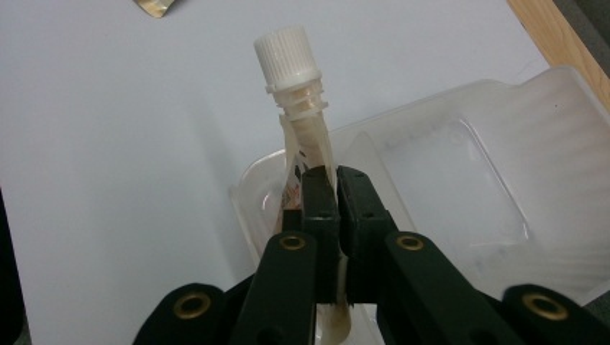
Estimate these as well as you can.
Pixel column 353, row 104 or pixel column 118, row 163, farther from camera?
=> pixel column 353, row 104
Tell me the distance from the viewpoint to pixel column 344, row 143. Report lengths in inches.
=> about 10.5 inches
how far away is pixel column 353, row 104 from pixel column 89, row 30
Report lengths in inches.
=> about 9.3 inches
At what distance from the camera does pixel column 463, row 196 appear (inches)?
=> about 10.5 inches
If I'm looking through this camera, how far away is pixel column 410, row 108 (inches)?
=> about 11.1 inches
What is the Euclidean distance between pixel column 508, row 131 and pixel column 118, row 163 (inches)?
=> about 12.3 inches
